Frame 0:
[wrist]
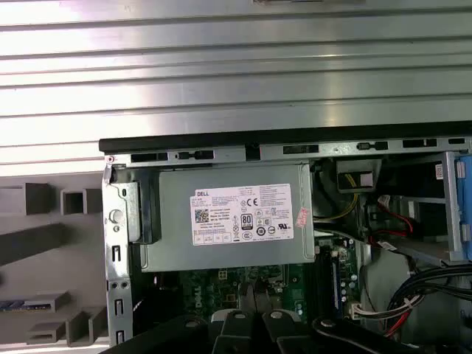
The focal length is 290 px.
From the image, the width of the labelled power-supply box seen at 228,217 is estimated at 76 mm.
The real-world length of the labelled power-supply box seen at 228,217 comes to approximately 115 mm.
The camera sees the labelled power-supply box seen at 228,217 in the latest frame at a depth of 223 mm.
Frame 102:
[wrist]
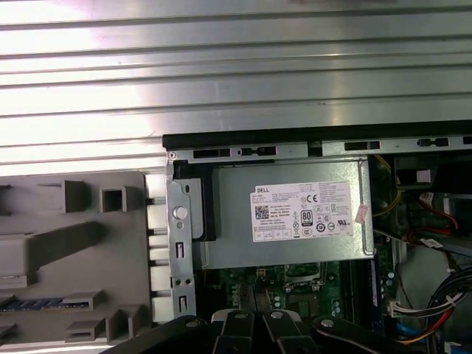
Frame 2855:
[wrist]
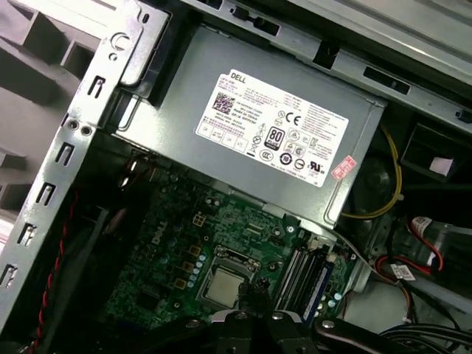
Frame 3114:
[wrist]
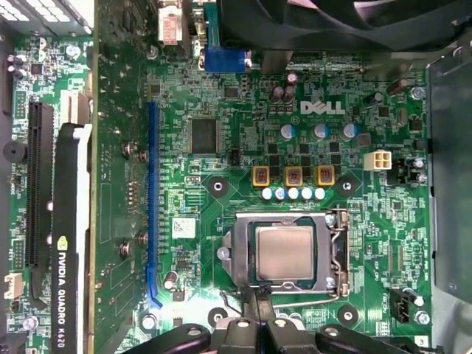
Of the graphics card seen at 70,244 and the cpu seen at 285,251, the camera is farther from the cpu.
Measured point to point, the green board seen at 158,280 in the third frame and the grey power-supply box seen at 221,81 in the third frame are 220 mm apart.
